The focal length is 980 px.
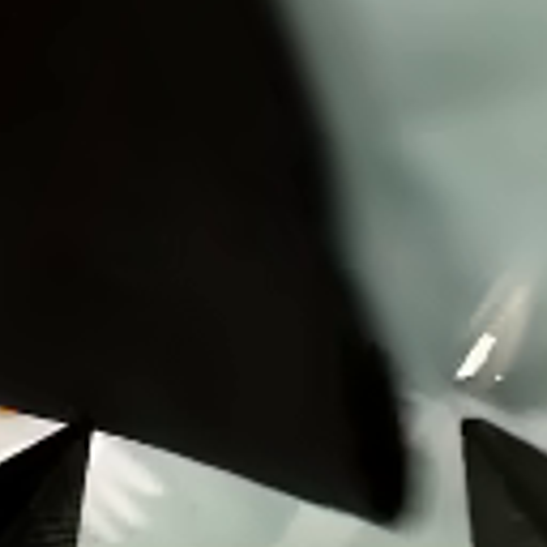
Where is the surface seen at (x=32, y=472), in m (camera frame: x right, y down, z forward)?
(-0.040, 0.033, 0.163)

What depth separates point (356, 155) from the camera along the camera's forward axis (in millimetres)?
160

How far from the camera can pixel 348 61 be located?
151mm

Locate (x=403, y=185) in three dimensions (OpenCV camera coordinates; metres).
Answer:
(0.021, -0.014, 0.159)

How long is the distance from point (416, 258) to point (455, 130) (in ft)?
0.088

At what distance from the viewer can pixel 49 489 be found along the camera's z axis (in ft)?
0.536

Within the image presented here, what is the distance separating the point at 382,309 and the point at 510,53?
58 millimetres

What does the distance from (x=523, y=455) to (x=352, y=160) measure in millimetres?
60

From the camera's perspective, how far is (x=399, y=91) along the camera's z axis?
0.149m

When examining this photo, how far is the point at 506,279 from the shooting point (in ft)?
0.518

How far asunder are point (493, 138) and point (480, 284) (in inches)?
1.09

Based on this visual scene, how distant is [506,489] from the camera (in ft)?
0.561

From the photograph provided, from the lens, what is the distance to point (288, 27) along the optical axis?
15.3cm

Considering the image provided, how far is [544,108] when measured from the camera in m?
0.137

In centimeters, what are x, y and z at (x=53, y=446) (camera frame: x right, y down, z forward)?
(-3.9, 3.1, 17.6)

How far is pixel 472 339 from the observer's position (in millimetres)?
169
